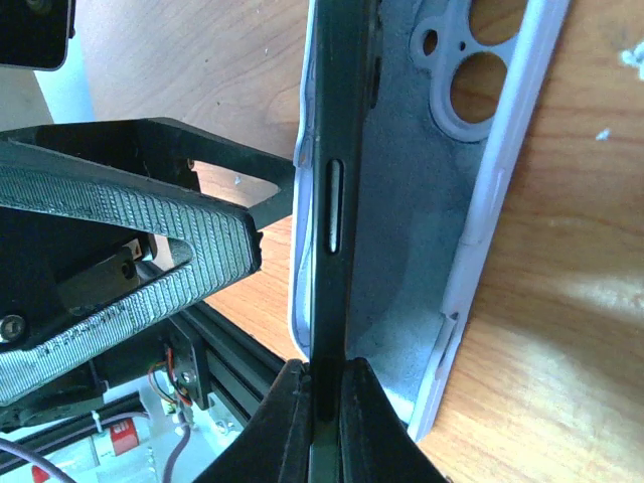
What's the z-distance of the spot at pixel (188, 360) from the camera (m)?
About 0.331 m.

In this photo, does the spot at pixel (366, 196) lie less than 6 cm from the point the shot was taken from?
No.

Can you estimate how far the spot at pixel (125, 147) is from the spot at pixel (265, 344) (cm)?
About 13.0 cm.

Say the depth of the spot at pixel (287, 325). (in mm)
About 202 mm.

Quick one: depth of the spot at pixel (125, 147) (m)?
About 0.159 m.

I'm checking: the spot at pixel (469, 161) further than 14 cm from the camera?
No.

